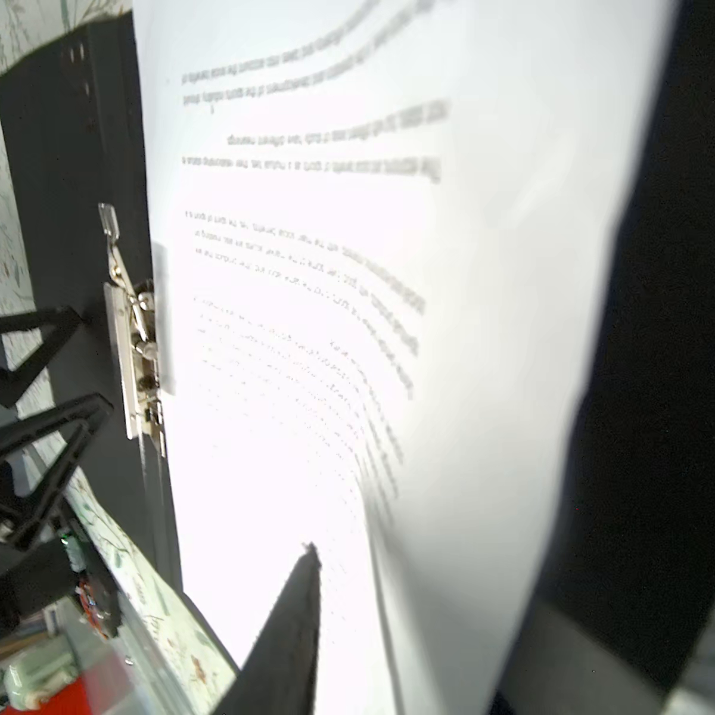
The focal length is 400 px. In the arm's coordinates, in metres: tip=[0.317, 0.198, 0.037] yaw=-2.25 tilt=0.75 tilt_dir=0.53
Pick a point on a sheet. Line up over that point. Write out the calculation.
Sheet: pixel (393, 152)
Spot straight below the gripper: (419, 522)
Offset right in the picture ≈ -0.002 m
Offset up in the picture ≈ 0.088 m
Picture right, in the arm's axes = (cos(yaw), sin(yaw)) = (cos(-2.25), sin(-2.25)) = (-0.628, -0.778)
Picture up, in the arm's axes = (-sin(yaw), cos(yaw)) = (0.778, -0.628)
Move = offset right * picture right + offset up * picture up = -0.002 * (-0.628, -0.778) + 0.088 * (0.778, -0.628) = (0.070, -0.054) m
Target = tip + move = (0.317, 0.198) + (0.070, -0.054) = (0.387, 0.144) m
Distance to move = sqrt(0.070^2 + (-0.054)^2) = 0.088 m
Lined up already (within 0.02 m)? 0.088 >= 0.02, so no
